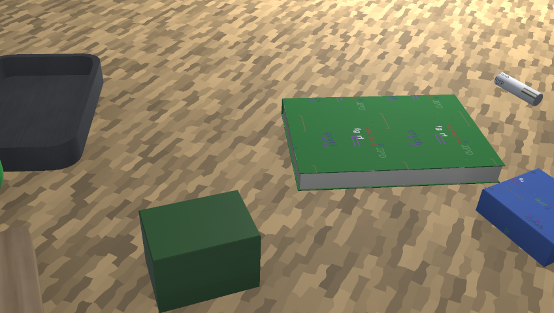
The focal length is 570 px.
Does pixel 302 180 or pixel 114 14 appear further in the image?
pixel 114 14

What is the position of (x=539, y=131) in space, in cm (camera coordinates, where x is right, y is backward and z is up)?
(31.8, -68.4, 3.0)

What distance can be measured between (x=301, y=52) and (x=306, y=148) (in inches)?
10.93

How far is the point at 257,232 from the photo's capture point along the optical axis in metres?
0.44

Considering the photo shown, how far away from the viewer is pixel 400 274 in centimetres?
49.0

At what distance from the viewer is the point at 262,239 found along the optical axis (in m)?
0.52

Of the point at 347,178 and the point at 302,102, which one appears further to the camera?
the point at 302,102

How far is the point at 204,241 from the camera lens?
0.43 metres

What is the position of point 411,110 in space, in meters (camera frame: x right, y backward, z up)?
(0.159, -0.668, 0.054)

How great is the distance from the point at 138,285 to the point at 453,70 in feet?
1.79

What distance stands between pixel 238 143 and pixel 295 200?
11.5cm

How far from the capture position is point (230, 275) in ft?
1.48

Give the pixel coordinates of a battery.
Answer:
(519, 89)

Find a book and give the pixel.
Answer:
(385,143)

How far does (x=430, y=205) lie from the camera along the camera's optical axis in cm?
56.5

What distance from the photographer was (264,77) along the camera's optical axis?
76.9cm

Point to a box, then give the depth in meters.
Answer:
[200,250], 0.423 meters

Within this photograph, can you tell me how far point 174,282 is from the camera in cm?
43.3

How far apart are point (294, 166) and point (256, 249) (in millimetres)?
176

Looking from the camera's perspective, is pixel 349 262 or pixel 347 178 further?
pixel 347 178
